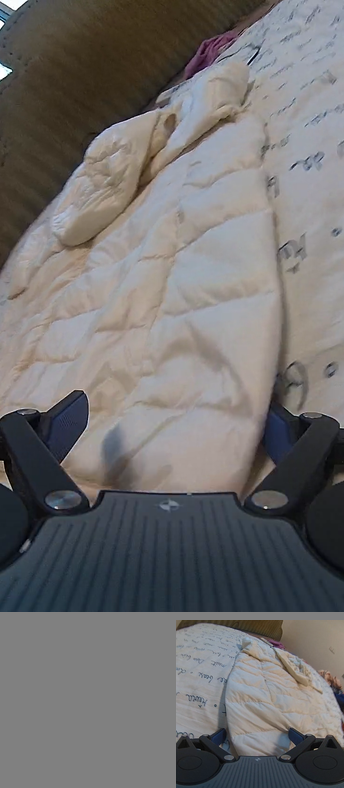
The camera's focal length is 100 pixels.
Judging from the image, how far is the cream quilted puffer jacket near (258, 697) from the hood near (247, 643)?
296 mm
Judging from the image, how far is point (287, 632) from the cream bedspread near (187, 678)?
2434 mm
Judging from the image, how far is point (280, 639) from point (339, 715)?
2126 mm
